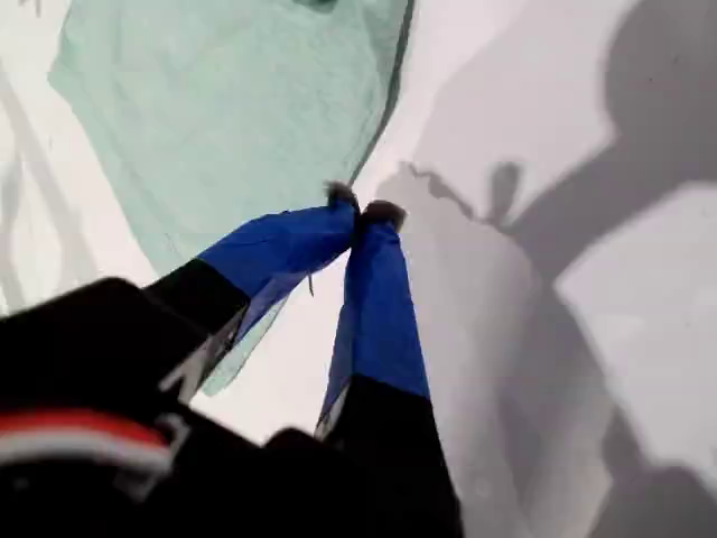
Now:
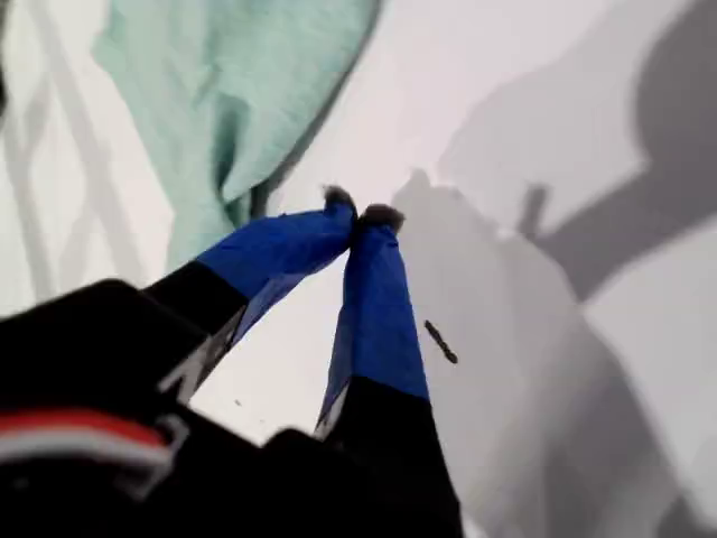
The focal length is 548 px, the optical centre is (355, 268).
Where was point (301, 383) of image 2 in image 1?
[279, 399]
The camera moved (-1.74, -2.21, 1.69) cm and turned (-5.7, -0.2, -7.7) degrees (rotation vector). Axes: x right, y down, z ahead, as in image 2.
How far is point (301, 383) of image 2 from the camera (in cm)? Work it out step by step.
Same point in image 1: (279, 399)
Lens distortion: small
Corrected for the turn = (279, 399) rotated by (5.7, 0.2, 7.7) degrees = (269, 332)
Disparity in y = 332 − 383 = -51 px
Pixels from centre = 332 − 268 = 64 px
Depth = (focal length × move down − pixels from centre × move ahead) ÷ disparity = (548 × (-2.21) − 64 × 1.69) ÷ (-51) = (-1211.08 − 108.16) ÷ (-51) = -1319.24 ÷ (-51) = 25.9 cm
